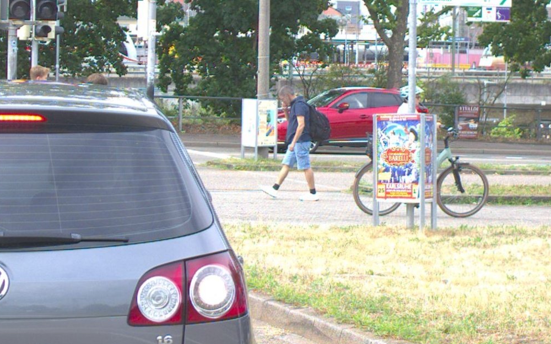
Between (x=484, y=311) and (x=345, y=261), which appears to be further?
(x=345, y=261)

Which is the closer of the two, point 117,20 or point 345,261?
point 345,261

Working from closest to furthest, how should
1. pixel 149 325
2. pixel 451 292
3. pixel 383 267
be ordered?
pixel 149 325 < pixel 451 292 < pixel 383 267

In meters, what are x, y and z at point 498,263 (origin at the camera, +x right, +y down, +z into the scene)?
(1.85, 0.76, 15.75)

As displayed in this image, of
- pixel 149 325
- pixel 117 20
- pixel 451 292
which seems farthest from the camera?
pixel 117 20

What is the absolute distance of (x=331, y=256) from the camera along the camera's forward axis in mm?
16003

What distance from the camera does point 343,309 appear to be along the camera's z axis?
39.2 ft

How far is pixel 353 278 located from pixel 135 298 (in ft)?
28.9

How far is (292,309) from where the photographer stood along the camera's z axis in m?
12.2

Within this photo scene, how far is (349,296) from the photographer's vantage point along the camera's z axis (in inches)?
499

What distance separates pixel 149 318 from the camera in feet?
17.8

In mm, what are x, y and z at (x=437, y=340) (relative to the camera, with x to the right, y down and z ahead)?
(903, 934, 10591)

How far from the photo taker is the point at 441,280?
1408 cm

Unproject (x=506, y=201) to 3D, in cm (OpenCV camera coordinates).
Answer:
(342, 43, 2804)

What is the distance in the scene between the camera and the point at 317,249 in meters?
16.7

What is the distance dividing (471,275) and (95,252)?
938cm

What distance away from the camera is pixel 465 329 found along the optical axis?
10998 mm

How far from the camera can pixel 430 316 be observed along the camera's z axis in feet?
37.3

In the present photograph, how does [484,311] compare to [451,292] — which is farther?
[451,292]

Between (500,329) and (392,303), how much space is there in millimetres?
1368

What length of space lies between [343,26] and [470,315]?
36.4m

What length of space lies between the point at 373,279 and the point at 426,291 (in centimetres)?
113

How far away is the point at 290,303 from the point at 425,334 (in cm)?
186
